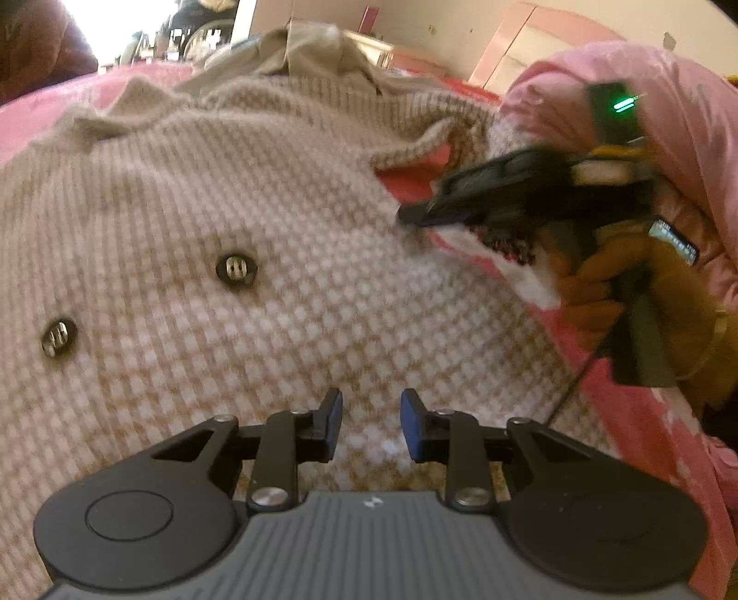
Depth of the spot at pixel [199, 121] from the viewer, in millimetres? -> 279 millimetres
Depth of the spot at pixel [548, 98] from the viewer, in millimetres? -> 291 millimetres
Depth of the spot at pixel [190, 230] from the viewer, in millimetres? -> 201 millimetres
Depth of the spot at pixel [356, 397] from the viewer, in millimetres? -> 173 millimetres
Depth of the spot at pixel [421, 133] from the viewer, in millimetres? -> 402 millimetres
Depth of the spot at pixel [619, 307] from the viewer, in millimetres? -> 162 millimetres
